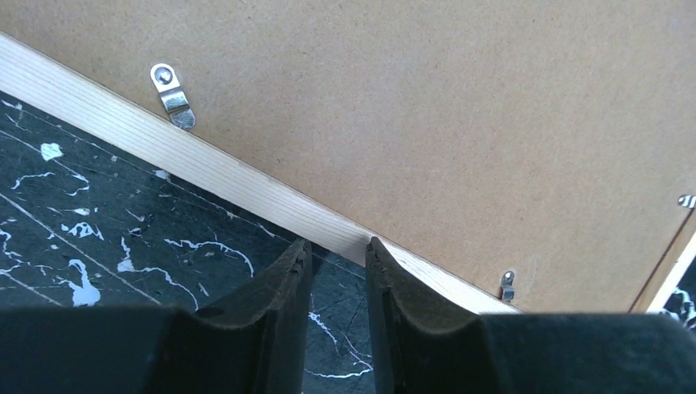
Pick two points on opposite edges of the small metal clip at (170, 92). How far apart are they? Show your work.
True span ≈ 2.3 cm
Edges: (158, 64), (187, 130)
Apparent span = √((187 − 158)² + (130 − 64)²) = 72 px
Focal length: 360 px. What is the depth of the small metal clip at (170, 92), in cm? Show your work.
Depth = focal length × true span / apparent span = 360 × 2.3 / 72 = 11.5 cm
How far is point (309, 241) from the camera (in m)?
0.137
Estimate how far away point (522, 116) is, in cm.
17.2
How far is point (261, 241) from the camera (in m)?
0.155
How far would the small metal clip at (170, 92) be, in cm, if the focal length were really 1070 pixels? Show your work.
Depth = focal length × true span / apparent span = 1070 × 2.3 / 72 = 34.2 cm
